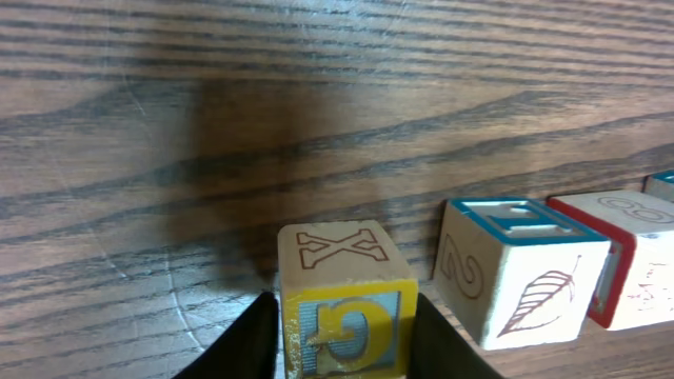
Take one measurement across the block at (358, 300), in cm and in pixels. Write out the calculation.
Actual size ≈ 3.0 cm
Endpoints: (282, 304), (416, 297)
Apparent size = sqrt((416 - 282)^2 + (304 - 297)^2) = 134 px
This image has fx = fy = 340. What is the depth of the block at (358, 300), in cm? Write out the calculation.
Distance from the camera = focal length * actual size / apparent size = 340 * 3.0 / 134 = 7.6 cm
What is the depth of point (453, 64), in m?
0.090
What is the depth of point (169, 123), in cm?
8.2
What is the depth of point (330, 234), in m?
0.093
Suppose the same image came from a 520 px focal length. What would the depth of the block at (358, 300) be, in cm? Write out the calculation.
Distance from the camera = focal length * actual size / apparent size = 520 * 3.0 / 134 = 11.6 cm
